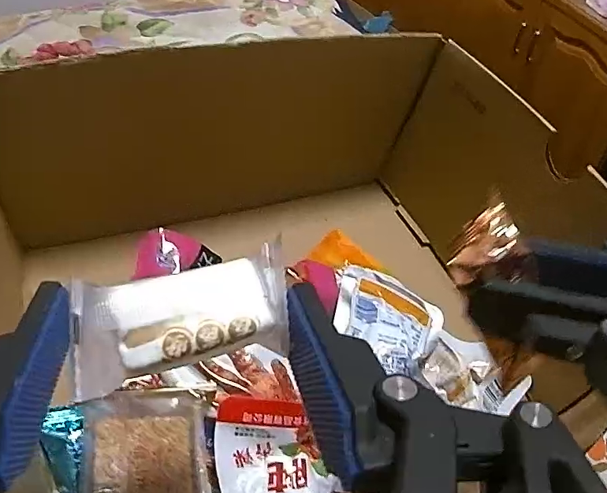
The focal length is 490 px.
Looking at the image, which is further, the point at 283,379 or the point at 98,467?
the point at 283,379

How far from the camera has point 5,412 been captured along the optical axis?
69mm

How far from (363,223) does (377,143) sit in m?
0.06

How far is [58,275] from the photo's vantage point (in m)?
0.26

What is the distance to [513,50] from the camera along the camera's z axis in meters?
1.33

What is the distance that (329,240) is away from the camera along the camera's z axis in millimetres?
305

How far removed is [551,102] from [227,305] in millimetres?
1461

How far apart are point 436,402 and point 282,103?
0.723ft

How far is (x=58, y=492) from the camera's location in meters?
0.18

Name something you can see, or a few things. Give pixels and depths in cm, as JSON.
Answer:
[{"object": "floral bed", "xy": [57, 40], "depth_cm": 90.0}, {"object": "open cardboard box", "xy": [199, 135], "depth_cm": 25.9}]

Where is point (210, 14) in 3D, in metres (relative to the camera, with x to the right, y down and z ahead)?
(-0.215, -0.575, 1.091)

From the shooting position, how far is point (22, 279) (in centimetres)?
24.5

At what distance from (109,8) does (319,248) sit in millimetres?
1054

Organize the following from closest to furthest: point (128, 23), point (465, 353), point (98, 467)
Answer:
point (98, 467)
point (465, 353)
point (128, 23)

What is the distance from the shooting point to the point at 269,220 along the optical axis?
0.32 metres

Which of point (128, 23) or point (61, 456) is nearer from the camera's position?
point (61, 456)

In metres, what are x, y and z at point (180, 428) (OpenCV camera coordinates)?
(-0.047, 0.077, 0.188)

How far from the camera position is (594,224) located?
0.23 m
